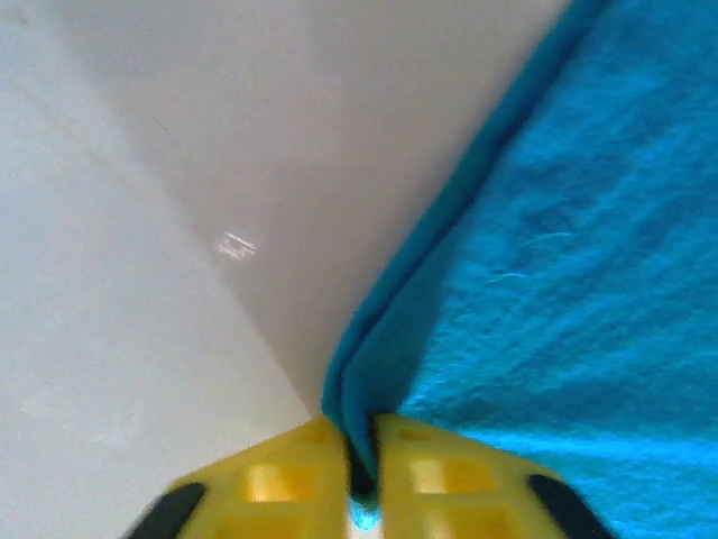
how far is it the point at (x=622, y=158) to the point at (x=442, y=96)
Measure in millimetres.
31 millimetres.

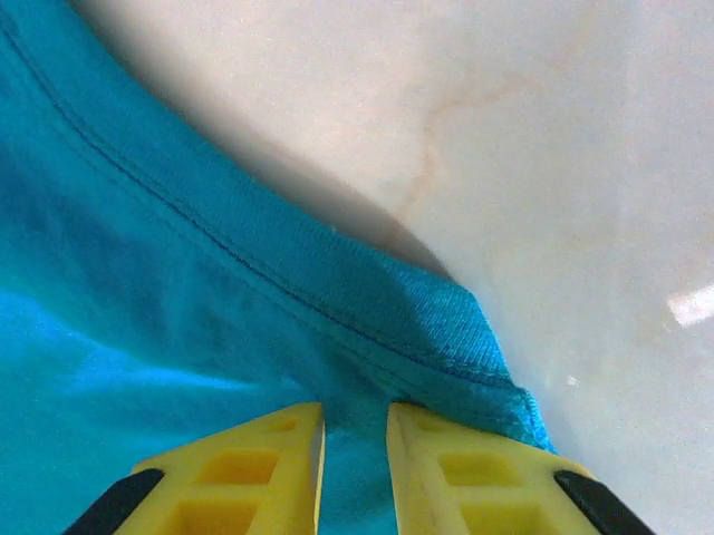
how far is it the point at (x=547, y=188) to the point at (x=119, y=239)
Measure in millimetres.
76 millimetres.

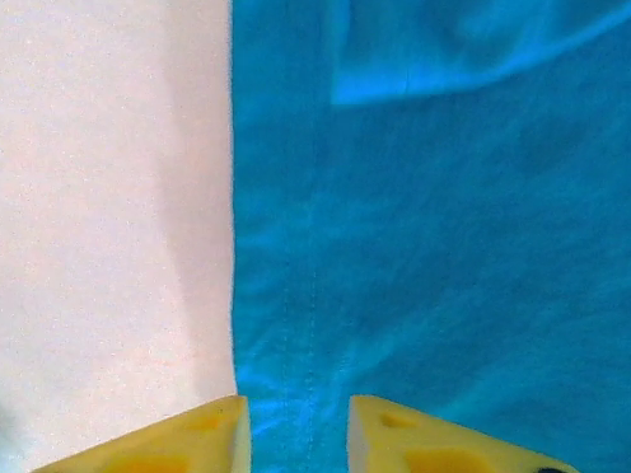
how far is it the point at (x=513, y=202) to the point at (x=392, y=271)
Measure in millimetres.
28 millimetres.

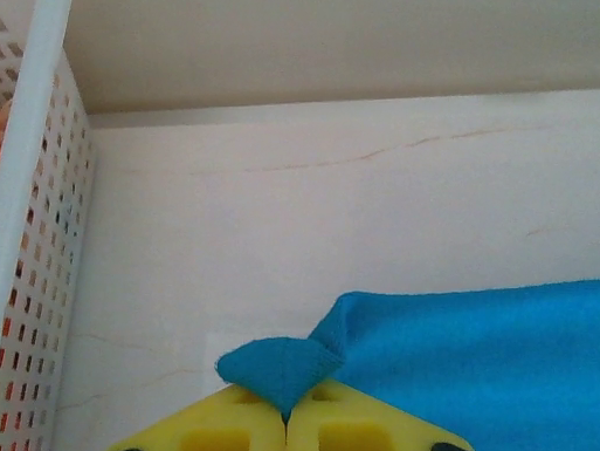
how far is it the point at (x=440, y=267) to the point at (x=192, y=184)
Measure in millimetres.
138 millimetres.

